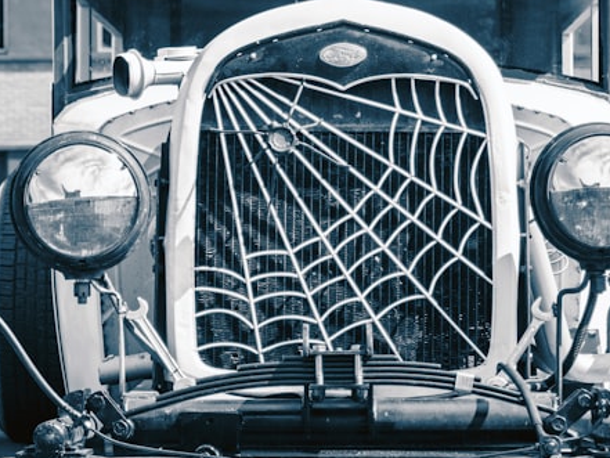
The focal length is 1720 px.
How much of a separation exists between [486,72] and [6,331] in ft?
5.12

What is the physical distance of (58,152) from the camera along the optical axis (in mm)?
3926

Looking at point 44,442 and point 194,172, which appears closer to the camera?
point 44,442

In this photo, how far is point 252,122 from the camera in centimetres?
466

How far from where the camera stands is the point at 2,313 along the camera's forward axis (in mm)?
5750

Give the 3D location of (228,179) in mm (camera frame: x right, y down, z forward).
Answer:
(-204, -134, 4613)

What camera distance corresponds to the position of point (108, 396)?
387 centimetres

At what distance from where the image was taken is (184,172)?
15.0 feet

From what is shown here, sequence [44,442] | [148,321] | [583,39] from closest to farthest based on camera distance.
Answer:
[44,442] < [148,321] < [583,39]

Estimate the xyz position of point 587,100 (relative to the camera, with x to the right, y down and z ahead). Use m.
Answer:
(0.95, -0.43, 5.73)

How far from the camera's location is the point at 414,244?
4.58 m

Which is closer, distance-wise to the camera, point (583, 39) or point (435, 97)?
point (435, 97)

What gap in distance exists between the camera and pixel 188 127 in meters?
4.60

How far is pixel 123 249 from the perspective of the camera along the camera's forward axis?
3883 millimetres

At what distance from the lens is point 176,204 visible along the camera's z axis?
4574 mm

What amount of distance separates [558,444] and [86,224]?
1.16 meters

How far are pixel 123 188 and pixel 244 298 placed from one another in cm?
75

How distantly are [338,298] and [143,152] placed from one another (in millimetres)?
912

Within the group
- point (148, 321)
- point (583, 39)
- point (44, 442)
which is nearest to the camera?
point (44, 442)

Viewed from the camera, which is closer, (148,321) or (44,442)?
(44,442)

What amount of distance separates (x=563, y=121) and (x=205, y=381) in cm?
174

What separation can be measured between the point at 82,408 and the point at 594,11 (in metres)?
2.89

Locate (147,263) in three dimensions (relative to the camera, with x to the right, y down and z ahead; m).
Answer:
(-0.45, 0.10, 4.94)
